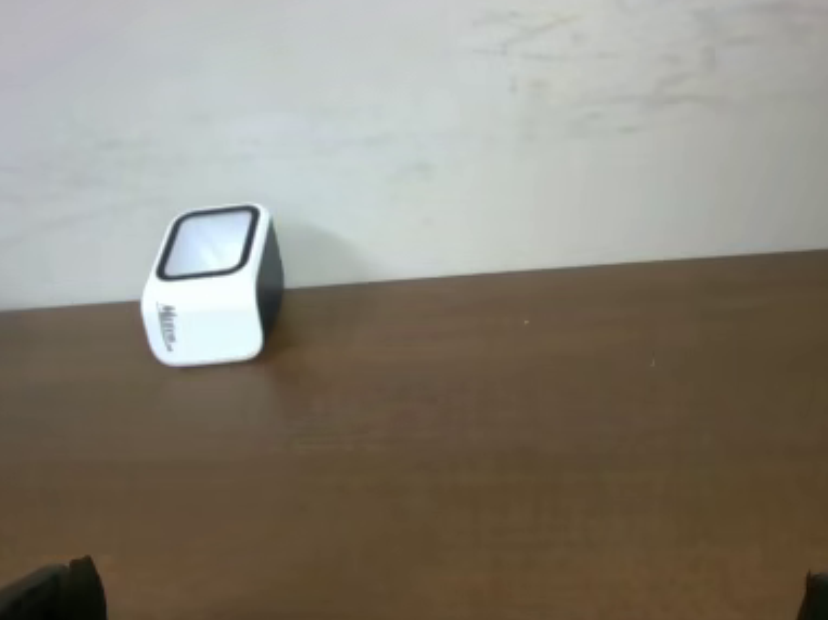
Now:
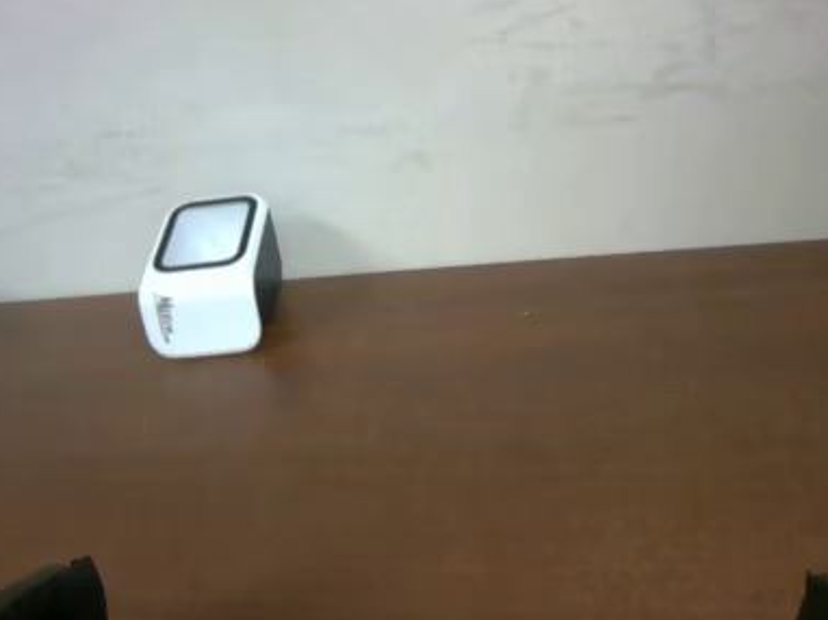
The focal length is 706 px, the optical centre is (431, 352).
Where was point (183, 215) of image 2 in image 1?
[185, 224]
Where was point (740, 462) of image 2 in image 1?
[741, 472]
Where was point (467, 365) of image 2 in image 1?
[468, 374]
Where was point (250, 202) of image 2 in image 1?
[252, 212]
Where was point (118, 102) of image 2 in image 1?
[122, 112]
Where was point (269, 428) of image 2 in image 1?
[271, 436]
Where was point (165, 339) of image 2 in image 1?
[168, 347]
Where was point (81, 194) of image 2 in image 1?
[84, 203]
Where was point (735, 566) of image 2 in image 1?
[736, 576]
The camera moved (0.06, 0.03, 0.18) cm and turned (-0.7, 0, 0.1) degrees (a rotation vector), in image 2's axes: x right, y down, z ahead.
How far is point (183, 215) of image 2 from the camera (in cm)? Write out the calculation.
Same point in image 1: (185, 224)
Lens distortion: small
Corrected for the turn = (185, 224) rotated by (0.7, 0, -0.1) degrees = (184, 216)
Parallax in x = 184 - 183 = 1 px, too small to triangulate
Depth ≈ 57.9 cm
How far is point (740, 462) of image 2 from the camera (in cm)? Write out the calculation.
Same point in image 1: (741, 472)
Lens distortion: small
Corrected for the turn = (741, 472) rotated by (0.7, 0, -0.1) degrees = (741, 463)
Parallax in x = 741 - 740 = 1 px, too small to triangulate
Depth ≈ 36.0 cm
